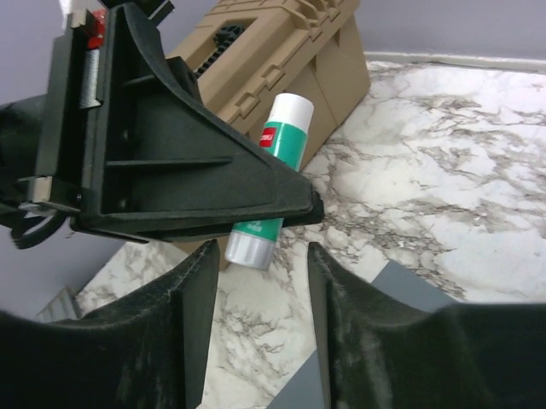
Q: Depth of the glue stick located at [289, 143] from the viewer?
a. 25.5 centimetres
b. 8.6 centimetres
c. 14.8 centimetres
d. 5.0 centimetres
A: c. 14.8 centimetres
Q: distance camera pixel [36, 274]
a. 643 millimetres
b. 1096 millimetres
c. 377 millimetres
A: a. 643 millimetres
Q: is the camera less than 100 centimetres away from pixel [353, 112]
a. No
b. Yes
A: b. Yes
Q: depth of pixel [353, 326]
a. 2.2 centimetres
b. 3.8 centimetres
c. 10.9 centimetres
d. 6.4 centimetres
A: d. 6.4 centimetres
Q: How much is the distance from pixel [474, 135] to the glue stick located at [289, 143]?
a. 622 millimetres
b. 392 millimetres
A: b. 392 millimetres
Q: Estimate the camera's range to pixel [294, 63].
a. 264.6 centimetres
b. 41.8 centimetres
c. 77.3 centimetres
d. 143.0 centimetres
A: b. 41.8 centimetres
